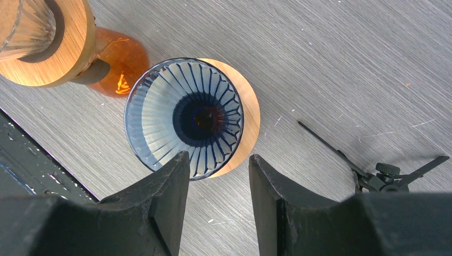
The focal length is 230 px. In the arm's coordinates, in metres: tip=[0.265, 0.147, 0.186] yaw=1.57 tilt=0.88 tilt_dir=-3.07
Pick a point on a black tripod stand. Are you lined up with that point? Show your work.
Black tripod stand: at (388, 181)
Spot straight below the gripper: (222, 153)
Gap right in the image ≈ 0.170 m
Gap up in the image ≈ -0.036 m
Image right, in the arm's axes = (cos(yaw), sin(yaw)) = (cos(1.57), sin(1.57)) = (0.001, 1.000)
Image up, in the arm's axes = (-sin(yaw), cos(yaw)) = (-1.000, 0.001)
Move = gap right * image right + gap up * image up = 0.170 * (0.001, 1.000) + (-0.036) * (-1.000, 0.001) = (0.036, 0.170) m
Target = tip + move = (0.265, 0.147) + (0.036, 0.170) = (0.301, 0.317) m
Distance to move = sqrt(0.036^2 + 0.170^2) = 0.174 m
Lined up (within 0.02 m)? 0.174 >= 0.02, so no
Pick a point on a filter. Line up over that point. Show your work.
Filter: at (184, 113)
Spot straight below the gripper: (222, 153)
Gap right in the image ≈ -0.045 m
Gap up in the image ≈ 0.036 m
Image right, in the arm's axes = (cos(yaw), sin(yaw)) = (cos(1.57), sin(1.57)) = (0.001, 1.000)
Image up, in the arm's axes = (-sin(yaw), cos(yaw)) = (-1.000, 0.001)
Move = gap right * image right + gap up * image up = -0.045 * (0.001, 1.000) + 0.036 * (-1.000, 0.001) = (-0.036, -0.045) m
Target = tip + move = (0.265, 0.147) + (-0.036, -0.045) = (0.229, 0.102) m
Distance to move = sqrt((-0.036)^2 + (-0.045)^2) = 0.058 m
Lined up already (within 0.02 m)? 0.058 >= 0.02, so no
